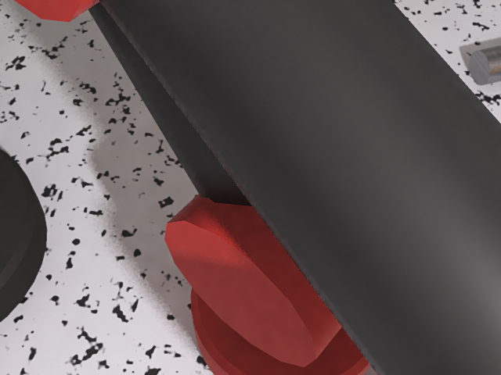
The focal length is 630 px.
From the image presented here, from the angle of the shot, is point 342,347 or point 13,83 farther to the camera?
point 13,83

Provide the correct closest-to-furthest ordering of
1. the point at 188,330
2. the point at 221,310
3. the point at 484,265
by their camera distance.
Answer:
1. the point at 484,265
2. the point at 221,310
3. the point at 188,330

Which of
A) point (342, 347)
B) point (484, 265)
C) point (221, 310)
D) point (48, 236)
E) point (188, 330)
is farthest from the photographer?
point (48, 236)

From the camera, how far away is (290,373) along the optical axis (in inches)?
12.45

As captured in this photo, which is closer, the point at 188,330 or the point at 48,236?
the point at 188,330

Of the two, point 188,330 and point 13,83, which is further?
point 13,83

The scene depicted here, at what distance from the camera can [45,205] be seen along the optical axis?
41.1cm

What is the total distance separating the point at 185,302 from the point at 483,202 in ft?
0.87

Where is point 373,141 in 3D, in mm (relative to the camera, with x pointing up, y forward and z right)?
(10, 138, 27)

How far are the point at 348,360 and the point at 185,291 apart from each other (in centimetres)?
11.0

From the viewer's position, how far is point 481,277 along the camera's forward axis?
0.13 metres

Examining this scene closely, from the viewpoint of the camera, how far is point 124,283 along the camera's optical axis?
381 mm

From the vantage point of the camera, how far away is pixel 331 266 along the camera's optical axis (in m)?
0.15

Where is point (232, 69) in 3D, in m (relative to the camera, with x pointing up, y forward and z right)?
(0.028, 0.150, -0.004)

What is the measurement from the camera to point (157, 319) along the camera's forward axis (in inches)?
14.50

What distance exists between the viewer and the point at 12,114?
0.46m

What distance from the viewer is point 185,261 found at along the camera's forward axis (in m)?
0.28

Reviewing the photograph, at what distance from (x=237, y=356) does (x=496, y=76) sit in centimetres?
29.0

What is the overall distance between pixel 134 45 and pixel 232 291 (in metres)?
0.12

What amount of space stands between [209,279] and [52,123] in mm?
235

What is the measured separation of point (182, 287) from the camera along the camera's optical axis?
38.0 centimetres

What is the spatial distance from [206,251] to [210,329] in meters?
0.09

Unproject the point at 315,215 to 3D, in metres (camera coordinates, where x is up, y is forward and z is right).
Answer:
(-0.006, 0.144, 0.015)
